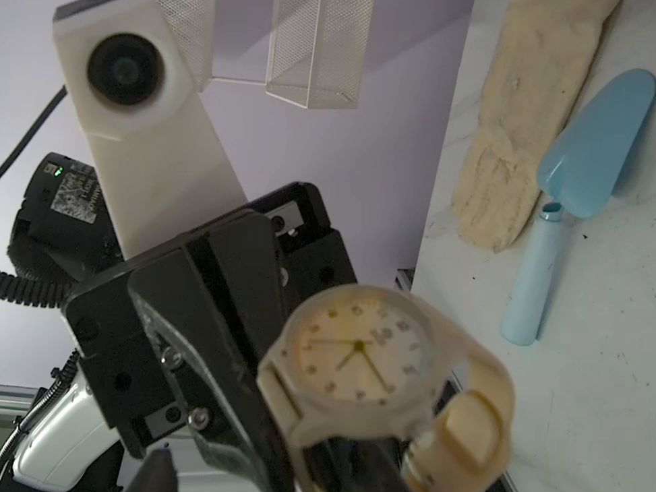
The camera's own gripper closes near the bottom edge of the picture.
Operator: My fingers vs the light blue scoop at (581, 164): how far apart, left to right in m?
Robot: Best guess: 0.207 m right.
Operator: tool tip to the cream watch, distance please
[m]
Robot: Something like 0.024 m.
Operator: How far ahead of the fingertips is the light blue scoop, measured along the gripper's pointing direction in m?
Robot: 0.217 m in the pointing direction.
